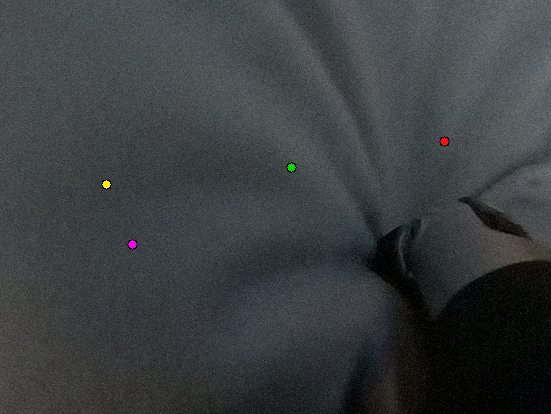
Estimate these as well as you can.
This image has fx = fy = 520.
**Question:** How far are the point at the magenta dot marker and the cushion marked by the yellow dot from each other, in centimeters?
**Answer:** My estimate is 0.9 centimetres.

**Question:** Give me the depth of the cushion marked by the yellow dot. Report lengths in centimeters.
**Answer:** 7.6 centimetres or so.

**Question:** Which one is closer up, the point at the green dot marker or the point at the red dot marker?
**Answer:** The point at the green dot marker sits closer.

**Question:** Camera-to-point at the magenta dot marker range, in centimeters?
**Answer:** The point at the magenta dot marker sits about 7.5 centimetres away.

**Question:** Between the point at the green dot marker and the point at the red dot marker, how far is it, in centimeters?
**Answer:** I'd say 4.1 centimetres.

